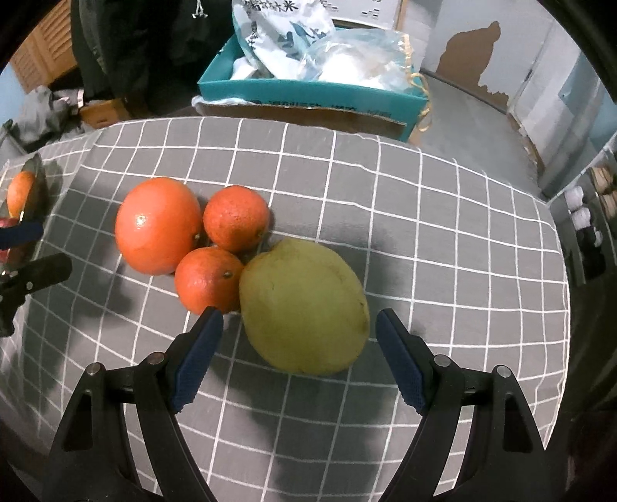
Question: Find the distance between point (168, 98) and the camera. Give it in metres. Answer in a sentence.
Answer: Point (168, 98) sits 0.523 m from the camera.

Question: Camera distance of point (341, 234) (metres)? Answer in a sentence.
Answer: The image puts point (341, 234) at a depth of 0.176 m.

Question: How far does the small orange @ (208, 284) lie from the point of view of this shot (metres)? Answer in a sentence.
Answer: From the viewpoint of this photo, the small orange @ (208, 284) is 0.125 m away.

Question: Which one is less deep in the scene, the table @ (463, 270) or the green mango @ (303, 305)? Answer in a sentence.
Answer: Weighing the table @ (463, 270) against the green mango @ (303, 305) for camera distance, the nearer is the green mango.

